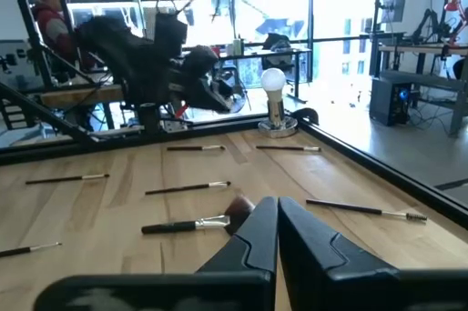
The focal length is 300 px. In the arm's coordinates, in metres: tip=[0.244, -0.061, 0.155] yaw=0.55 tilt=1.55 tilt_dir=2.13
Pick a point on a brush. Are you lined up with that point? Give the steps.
Brush: at (229, 221)
Where the gripper would land if it went straight down: below the image
Gap right in the image ~ -0.056 m
Gap up in the image ~ 0.247 m
Image right, in the arm's axes = (cos(yaw), sin(yaw)) = (cos(0.55), sin(0.55)) = (0.853, 0.523)
Image up, in the arm's axes = (-sin(yaw), cos(yaw)) = (-0.523, 0.853)
Move = gap right * image right + gap up * image up = -0.056 * (0.853, 0.523) + 0.247 * (-0.523, 0.853) = (-0.177, 0.181) m
Goal = tip + move = (0.244, -0.061) + (-0.177, 0.181) = (0.067, 0.120) m
Length of the move = sqrt((-0.177)**2 + 0.181**2) = 0.253 m
Lined up (within 0.02 m)? 0.253 >= 0.02, so no
